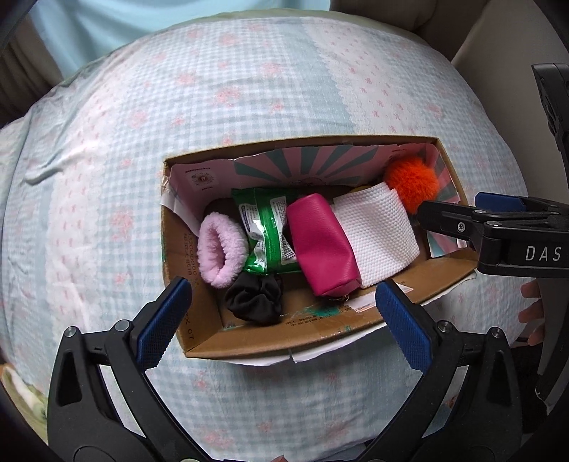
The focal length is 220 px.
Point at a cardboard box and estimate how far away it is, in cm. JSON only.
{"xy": [210, 332], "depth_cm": 18.0}
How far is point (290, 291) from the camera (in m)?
0.245
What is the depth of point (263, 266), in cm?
21.3
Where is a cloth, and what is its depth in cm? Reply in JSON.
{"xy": [372, 215], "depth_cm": 23.1}
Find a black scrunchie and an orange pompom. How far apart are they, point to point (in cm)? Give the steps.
Black scrunchie: pixel (253, 297), depth: about 18.0 cm
Orange pompom: pixel (415, 183), depth: about 21.8 cm
Gap across the image: about 20.8 cm
Depth gap = 21.8 - 18.0 = 3.8 cm
Distance = sqrt(gap across the image^2 + depth gap^2) = sqrt(20.8^2 + 3.8^2) = 21.1 cm
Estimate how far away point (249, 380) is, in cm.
20.9
